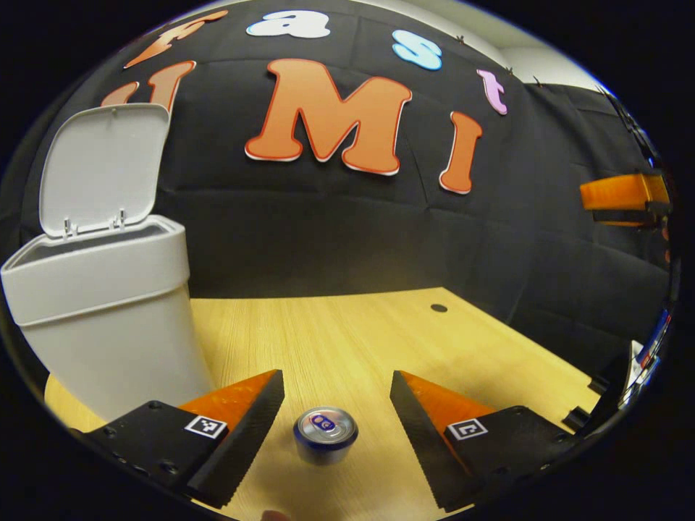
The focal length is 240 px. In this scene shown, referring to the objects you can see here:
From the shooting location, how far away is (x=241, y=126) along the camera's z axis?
1.247 feet

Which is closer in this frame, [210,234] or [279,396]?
[279,396]

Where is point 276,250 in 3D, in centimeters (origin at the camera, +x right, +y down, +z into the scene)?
(-17.7, -2.8, 55.8)

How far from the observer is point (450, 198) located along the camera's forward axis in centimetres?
67.3

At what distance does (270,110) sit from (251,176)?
177 millimetres

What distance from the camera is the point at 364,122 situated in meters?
0.463

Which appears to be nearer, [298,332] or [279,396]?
[279,396]

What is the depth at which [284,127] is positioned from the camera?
16.19 inches

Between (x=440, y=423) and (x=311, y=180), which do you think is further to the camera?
(x=311, y=180)

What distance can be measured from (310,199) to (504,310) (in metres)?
1.064

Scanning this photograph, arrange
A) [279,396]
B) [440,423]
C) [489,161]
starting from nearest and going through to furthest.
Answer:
[440,423]
[279,396]
[489,161]

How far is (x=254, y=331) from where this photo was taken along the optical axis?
1.565 feet

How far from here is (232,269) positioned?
54.2 centimetres

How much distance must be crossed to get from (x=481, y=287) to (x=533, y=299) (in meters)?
0.280

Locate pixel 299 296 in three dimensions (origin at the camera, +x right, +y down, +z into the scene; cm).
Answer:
(-13.9, 11.8, 65.4)

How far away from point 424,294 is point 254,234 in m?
0.583

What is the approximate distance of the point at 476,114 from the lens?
56.6 cm

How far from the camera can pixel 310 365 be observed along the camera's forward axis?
39.8 centimetres

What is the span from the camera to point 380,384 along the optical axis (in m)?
0.363

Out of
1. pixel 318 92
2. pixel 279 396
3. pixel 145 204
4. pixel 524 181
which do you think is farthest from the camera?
pixel 524 181

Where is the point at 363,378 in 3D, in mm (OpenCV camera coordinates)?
(32, 246, 376)

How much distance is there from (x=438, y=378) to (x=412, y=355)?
8.6 centimetres

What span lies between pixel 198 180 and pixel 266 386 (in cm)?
49.0
